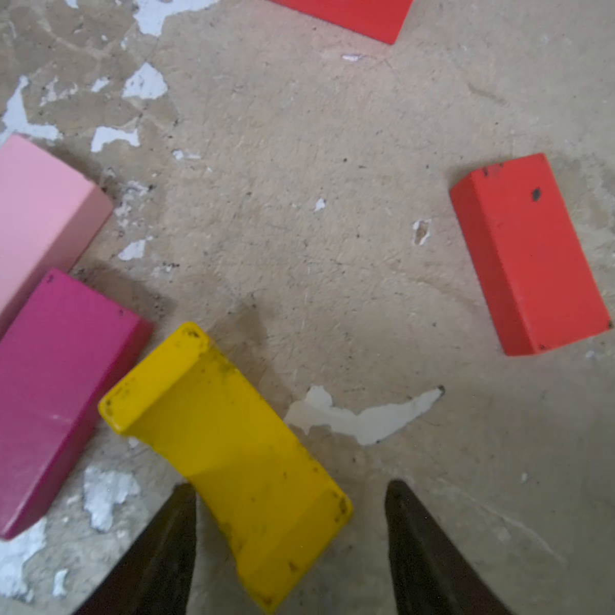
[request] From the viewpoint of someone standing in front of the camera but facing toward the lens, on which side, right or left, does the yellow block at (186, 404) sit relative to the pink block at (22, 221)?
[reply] left
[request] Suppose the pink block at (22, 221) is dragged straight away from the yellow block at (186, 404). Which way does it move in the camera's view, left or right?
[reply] left
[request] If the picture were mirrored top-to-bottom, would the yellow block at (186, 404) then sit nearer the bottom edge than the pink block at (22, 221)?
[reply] no
